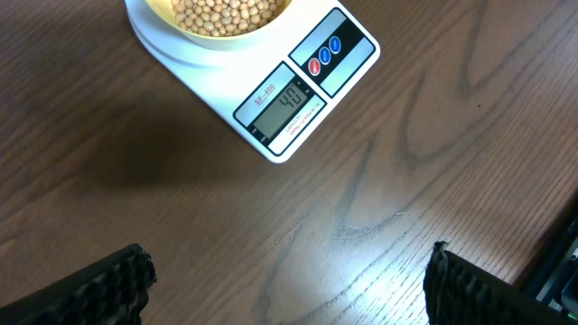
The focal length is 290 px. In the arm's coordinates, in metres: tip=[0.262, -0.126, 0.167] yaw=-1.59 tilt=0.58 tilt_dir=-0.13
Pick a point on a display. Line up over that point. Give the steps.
Display: pixel (272, 121)
Going straight down, the gripper lands at: (276, 222)
Error right in the image ≈ -0.006 m
Error up in the image ≈ 0.090 m
Image right, in the arm's axes = (cos(yaw), sin(yaw)) = (cos(-1.59), sin(-1.59)) = (-0.019, -1.000)
Image up, in the arm's axes = (-sin(yaw), cos(yaw)) = (1.000, -0.019)
Move = error right · image right + error up · image up = -0.006 · (-0.019, -1.000) + 0.090 · (1.000, -0.019) = (0.090, 0.004) m
Target = tip + move = (0.262, -0.126) + (0.090, 0.004) = (0.352, -0.122) m
Length of the move = √(0.090² + 0.004²) = 0.090 m
Lined up before the move (within 0.02 m)? 0.090 ≥ 0.02, so no
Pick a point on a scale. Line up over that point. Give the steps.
Scale: pixel (272, 85)
Going straight down, the gripper lands at: (276, 222)
Error right in the image ≈ -0.006 m
Error up in the image ≈ 0.122 m
Image right, in the arm's axes = (cos(yaw), sin(yaw)) = (cos(-1.59), sin(-1.59)) = (-0.019, -1.000)
Image up, in the arm's axes = (-sin(yaw), cos(yaw)) = (1.000, -0.019)
Move = error right · image right + error up · image up = -0.006 · (-0.019, -1.000) + 0.122 · (1.000, -0.019) = (0.122, 0.004) m
Target = tip + move = (0.262, -0.126) + (0.122, 0.004) = (0.384, -0.122) m
Length of the move = √(0.122² + 0.004²) = 0.122 m
Lined up before the move (within 0.02 m)? 0.122 ≥ 0.02, so no
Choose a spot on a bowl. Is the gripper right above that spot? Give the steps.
Bowl: pixel (231, 43)
Going straight down, the gripper lands at: (276, 222)
Error right in the image ≈ -0.038 m
Error up in the image ≈ 0.137 m
Image right, in the arm's axes = (cos(yaw), sin(yaw)) = (cos(-1.59), sin(-1.59)) = (-0.019, -1.000)
Image up, in the arm's axes = (-sin(yaw), cos(yaw)) = (1.000, -0.019)
Move = error right · image right + error up · image up = -0.038 · (-0.019, -1.000) + 0.137 · (1.000, -0.019) = (0.138, 0.035) m
Target = tip + move = (0.262, -0.126) + (0.138, 0.035) = (0.400, -0.091) m
Length of the move = √(0.138² + 0.035²) = 0.142 m
Lined up (within 0.02 m)? 0.142 ≥ 0.02, so no
